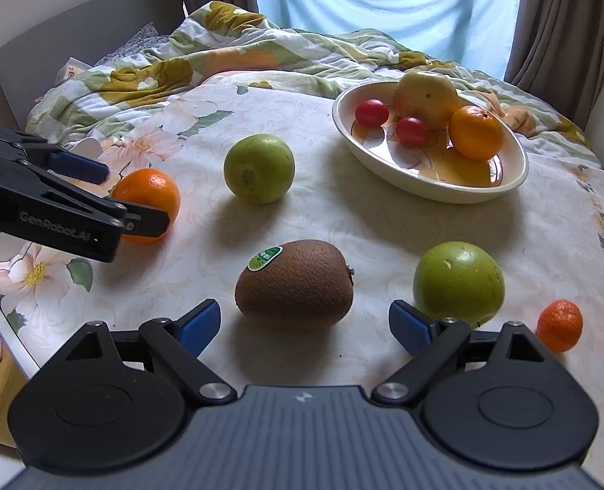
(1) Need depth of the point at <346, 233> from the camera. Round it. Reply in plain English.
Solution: The point at <346, 233> has a depth from the camera of 21 cm.
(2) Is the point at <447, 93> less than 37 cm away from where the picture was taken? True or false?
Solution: true
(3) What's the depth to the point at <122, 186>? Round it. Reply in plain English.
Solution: The depth of the point at <122, 186> is 18 cm.
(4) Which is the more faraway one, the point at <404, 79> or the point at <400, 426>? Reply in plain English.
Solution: Depth comparison of the point at <404, 79> and the point at <400, 426>: the farther is the point at <404, 79>.
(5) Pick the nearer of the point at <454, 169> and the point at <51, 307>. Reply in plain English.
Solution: Between the point at <51, 307> and the point at <454, 169>, the nearer to the camera turns out to be the point at <51, 307>.
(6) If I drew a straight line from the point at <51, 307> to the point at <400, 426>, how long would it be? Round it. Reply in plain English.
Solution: The distance separating the point at <51, 307> and the point at <400, 426> is roughly 24 cm.
